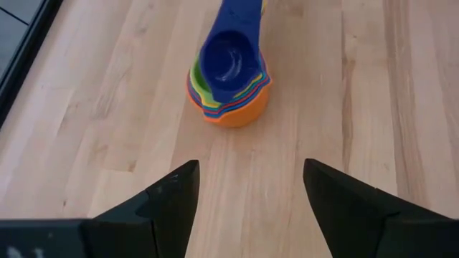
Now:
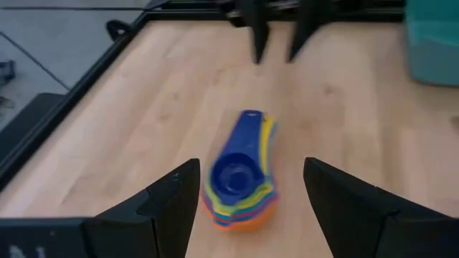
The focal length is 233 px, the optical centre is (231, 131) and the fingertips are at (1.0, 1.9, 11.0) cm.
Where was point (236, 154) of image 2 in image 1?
[228, 32]
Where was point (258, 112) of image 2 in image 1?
out of view
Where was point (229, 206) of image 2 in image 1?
[221, 102]
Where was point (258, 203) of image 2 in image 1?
[251, 90]
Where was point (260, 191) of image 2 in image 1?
[253, 80]
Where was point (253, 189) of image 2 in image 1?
[246, 80]
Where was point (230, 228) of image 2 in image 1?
[224, 121]
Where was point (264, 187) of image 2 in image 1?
[257, 75]
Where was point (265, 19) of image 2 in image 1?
out of view
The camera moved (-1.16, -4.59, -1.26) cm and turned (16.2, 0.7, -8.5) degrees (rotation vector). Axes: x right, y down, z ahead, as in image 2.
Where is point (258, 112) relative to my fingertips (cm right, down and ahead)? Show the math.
Match in image 1: out of view, so can't triangulate
Estimated depth ≈ 30.4 cm
Right of the camera = (x - centre x) · depth / focal length = (258 - 231) · 30.4 / 233 = 3.5 cm
Down from the camera = (y - centre y) · depth / focal length = (112 - 131) · 30.4 / 233 = -2.5 cm
Offset = (right, down, depth) - fingertips = (3.5, -2.5, 30.4) - (1.0, 1.9, 11.0) = (2.5, -4.4, 19.4) cm
Is that point where the fingertips would close? no
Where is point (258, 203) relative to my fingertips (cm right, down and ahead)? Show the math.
Match in image 1: (251, 90)
Lens distortion: small
With the camera's turn undone = (251, 90) rotated by (-16.2, -0.7, 8.5) degrees = (249, 159)
Shift in y = 159 - 203 = -44 px
Pixels from centre = 159 - 131 = 28 px
Depth = (focal length · move down - pixels from centre · move ahead) / shift = (233 · (-4.59) - 28 · (-1.26)) / (-44) = (-1069.47 - (-35.28)) / (-44) = -1034.19 / (-44) = 23.5 cm
Right of the camera = (x - centre x) · depth / focal length = (258 - 231) · 23.5 / 233 = 2.7 cm
Down from the camera = (y - centre y) · depth / focal length = (203 - 131) · 23.5 / 233 = 7.3 cm
Offset = (right, down, depth) - fingertips = (2.7, 7.3, 23.5) - (1.0, 1.9, 11.0) = (1.7, 5.4, 12.5) cm
Is that point where the fingertips would close? no
